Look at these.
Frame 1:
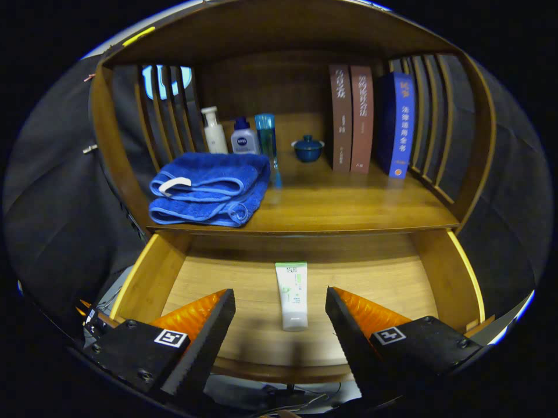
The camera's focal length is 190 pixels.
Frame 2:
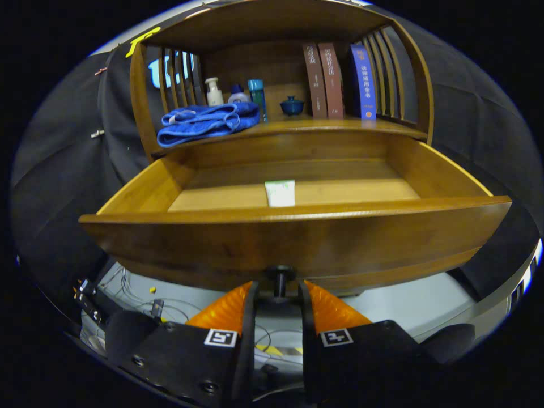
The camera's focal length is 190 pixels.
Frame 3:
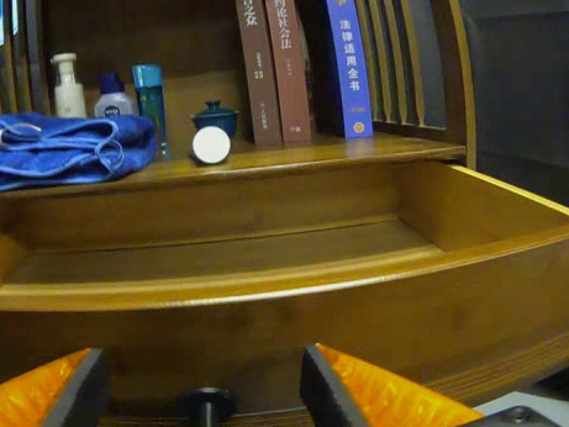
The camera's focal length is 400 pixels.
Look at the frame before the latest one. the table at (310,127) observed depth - 10 inches.
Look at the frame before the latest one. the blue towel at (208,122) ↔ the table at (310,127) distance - 7 inches.
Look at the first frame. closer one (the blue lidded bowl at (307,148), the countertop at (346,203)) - The countertop.
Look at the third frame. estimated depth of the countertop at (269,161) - 15 inches.
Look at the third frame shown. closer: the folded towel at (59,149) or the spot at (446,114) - The folded towel at (59,149).
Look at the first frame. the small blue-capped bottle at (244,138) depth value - 15 inches.
